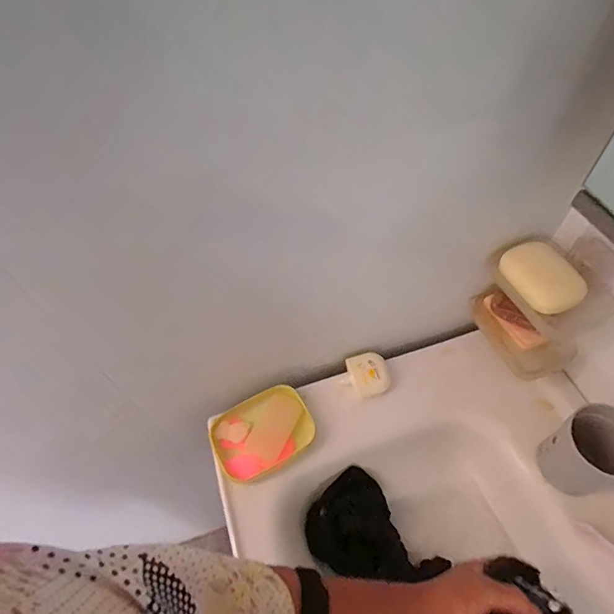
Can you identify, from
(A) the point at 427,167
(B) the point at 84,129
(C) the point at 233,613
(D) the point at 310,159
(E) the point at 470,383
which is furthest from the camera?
(E) the point at 470,383

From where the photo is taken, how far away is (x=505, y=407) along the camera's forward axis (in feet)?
1.879

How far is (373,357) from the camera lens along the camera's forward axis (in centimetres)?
59.8

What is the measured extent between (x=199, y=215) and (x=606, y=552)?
585 millimetres

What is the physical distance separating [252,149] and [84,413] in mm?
435

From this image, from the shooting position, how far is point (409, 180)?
0.507 metres

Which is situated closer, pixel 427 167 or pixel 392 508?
pixel 427 167

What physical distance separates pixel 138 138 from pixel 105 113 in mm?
44

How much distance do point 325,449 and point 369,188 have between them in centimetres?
34.4

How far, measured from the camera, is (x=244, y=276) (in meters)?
0.410

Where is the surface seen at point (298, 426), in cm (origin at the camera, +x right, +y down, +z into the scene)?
(-1.1, 16.0, 55.6)

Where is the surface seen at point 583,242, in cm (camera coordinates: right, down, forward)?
(31.5, -7.3, 47.2)

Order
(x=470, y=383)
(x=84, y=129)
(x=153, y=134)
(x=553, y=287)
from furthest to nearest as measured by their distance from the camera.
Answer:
1. (x=470, y=383)
2. (x=553, y=287)
3. (x=153, y=134)
4. (x=84, y=129)

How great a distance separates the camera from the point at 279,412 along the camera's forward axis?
0.568 m

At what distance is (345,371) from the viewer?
0.603 m

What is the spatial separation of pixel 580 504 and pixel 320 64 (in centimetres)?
57.5

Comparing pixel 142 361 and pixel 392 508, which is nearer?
pixel 142 361

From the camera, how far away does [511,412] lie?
0.571 meters

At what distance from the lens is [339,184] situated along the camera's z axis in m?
0.444

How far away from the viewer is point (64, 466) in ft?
1.918

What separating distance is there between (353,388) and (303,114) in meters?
0.370

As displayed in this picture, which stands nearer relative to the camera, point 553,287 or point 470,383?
point 553,287

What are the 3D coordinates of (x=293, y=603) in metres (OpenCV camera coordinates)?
(-0.011, 0.239, 0.335)
